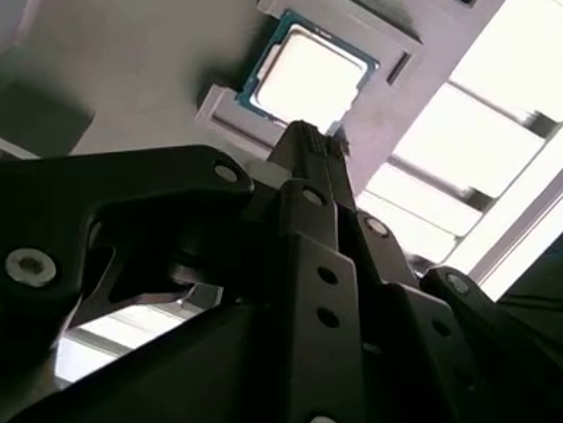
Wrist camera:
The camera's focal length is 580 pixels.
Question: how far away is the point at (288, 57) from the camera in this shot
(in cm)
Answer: The point at (288, 57) sits about 19.6 centimetres away.

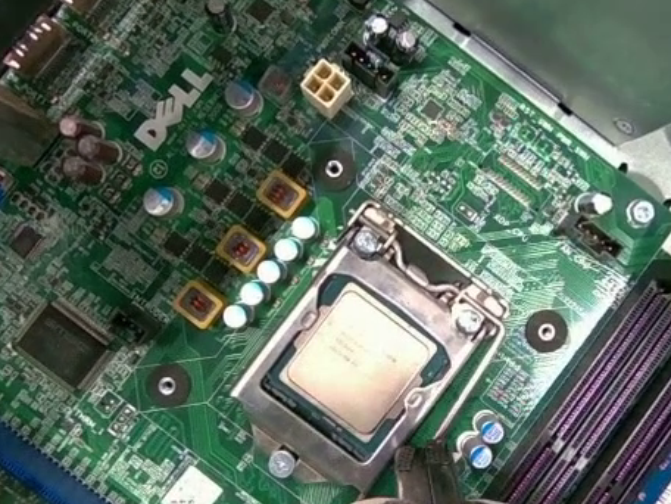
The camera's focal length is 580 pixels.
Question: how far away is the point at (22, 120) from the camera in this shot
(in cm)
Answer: The point at (22, 120) sits about 15.1 centimetres away.

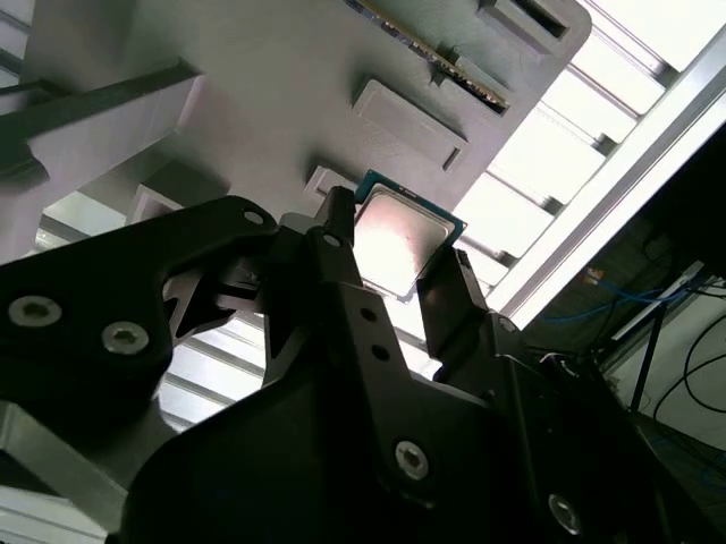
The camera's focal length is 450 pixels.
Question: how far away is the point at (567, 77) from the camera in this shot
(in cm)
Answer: The point at (567, 77) sits about 21.5 centimetres away.

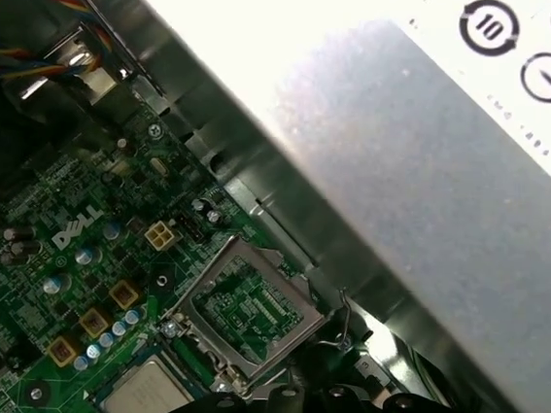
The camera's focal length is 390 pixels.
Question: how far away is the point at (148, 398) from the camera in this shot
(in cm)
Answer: The point at (148, 398) sits about 16.7 centimetres away.

